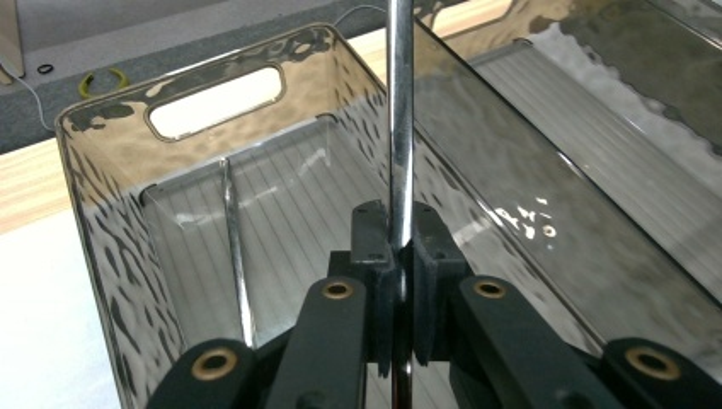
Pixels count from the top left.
Q: Report the depth value at the surface at (503, 324). Give it in centimetres.
A: 6.2 centimeters
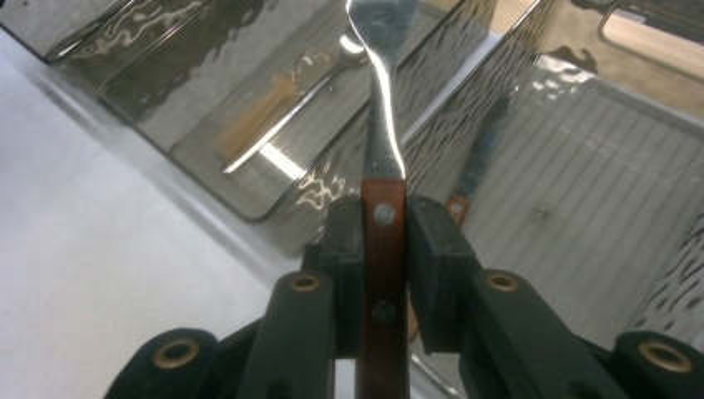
Q: Report the depth value at the surface at (249, 198). Give it in centimetres.
A: 26.9 centimeters
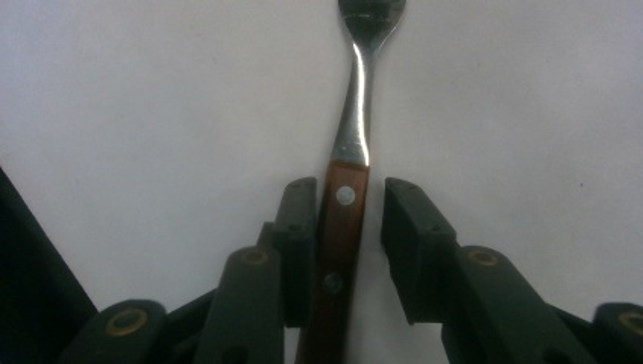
Q: Report the depth value at the surface at (340, 226). Give it in centimetres.
A: 8.5 centimeters
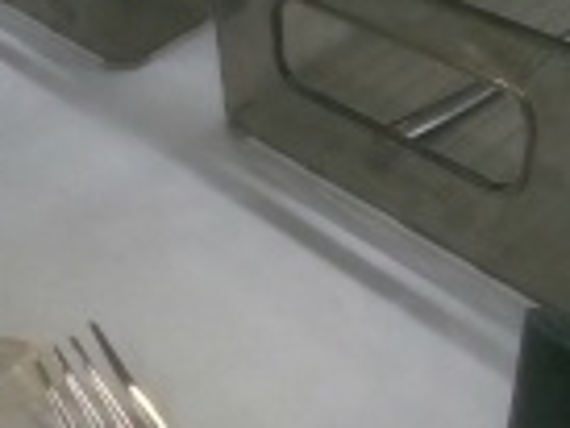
Q: Report the depth value at the surface at (226, 201). Give it in centimetres.
A: 28.7 centimeters
